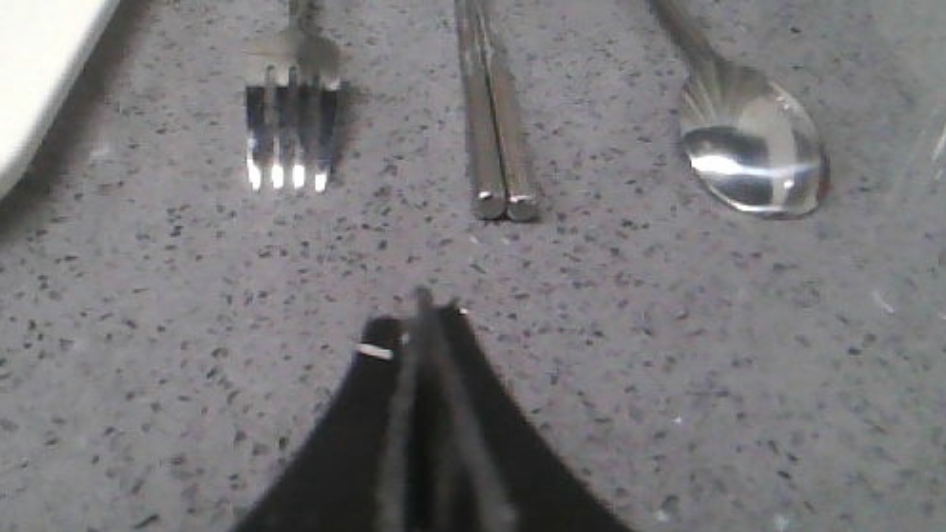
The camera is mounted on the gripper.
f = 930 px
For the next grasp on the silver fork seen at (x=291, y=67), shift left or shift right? left
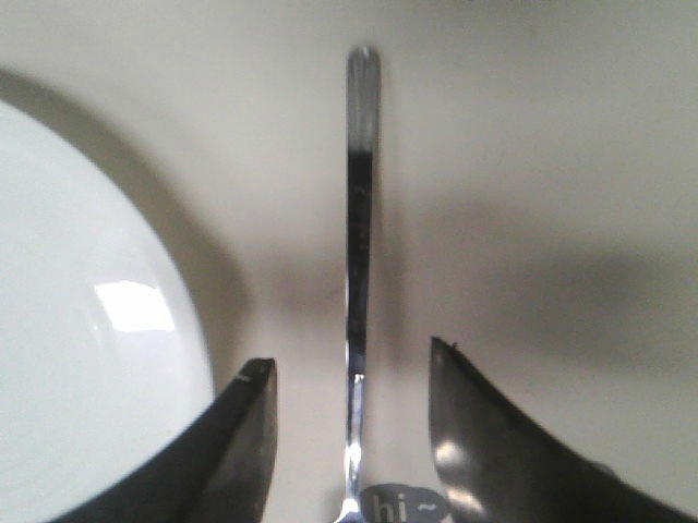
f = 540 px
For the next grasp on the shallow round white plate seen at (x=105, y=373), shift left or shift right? left
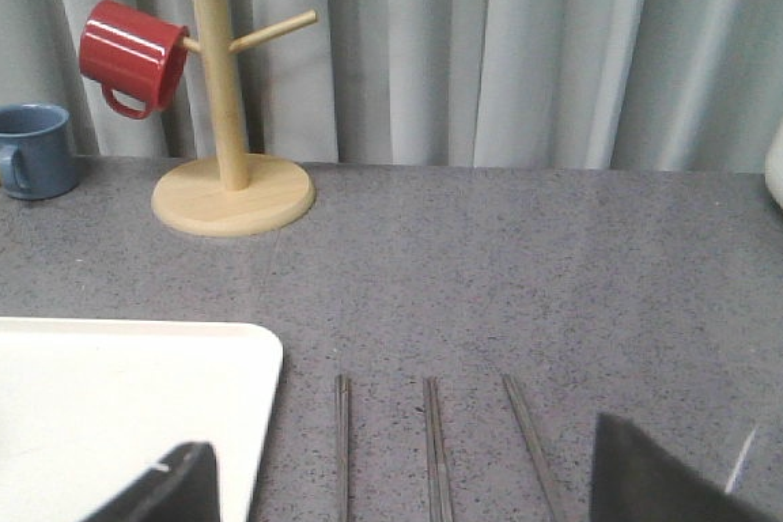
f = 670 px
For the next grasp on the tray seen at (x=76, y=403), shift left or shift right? left
